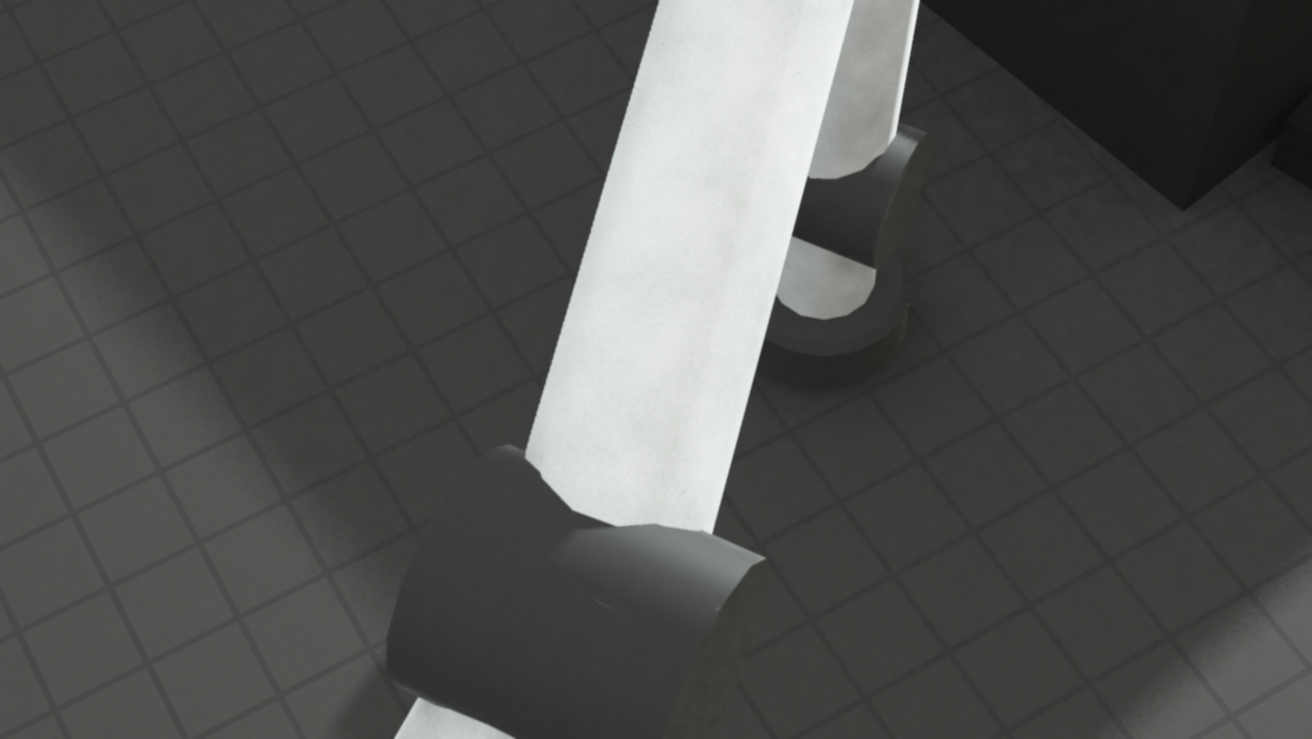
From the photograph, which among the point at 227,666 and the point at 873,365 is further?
the point at 873,365

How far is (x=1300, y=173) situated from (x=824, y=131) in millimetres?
297

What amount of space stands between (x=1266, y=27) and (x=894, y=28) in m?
0.213

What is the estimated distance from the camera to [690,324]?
1.617 ft

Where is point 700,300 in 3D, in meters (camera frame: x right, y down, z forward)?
(0.010, -0.016, 0.495)

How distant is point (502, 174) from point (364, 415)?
14.6 cm

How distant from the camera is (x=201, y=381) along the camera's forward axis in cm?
98.7

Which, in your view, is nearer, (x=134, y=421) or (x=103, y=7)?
(x=134, y=421)

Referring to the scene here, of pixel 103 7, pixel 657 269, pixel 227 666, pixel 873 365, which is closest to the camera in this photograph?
pixel 657 269

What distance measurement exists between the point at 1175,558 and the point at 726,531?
0.630 ft

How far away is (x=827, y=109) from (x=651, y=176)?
355mm

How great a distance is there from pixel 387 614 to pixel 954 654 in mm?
239

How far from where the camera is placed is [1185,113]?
985 mm

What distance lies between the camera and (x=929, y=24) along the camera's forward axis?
1.095 meters

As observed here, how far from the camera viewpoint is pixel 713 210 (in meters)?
0.501

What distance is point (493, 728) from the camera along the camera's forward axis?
48.4cm

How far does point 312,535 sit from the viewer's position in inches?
37.14

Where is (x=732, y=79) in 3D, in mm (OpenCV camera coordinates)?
(18, -68, 510)

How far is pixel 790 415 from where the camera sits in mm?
973

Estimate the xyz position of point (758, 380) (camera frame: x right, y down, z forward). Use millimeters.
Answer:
(46, 5, 983)

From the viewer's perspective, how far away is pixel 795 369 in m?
0.966

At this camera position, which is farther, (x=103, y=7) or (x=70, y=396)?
(x=103, y=7)

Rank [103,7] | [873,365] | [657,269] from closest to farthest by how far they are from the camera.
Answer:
[657,269]
[873,365]
[103,7]
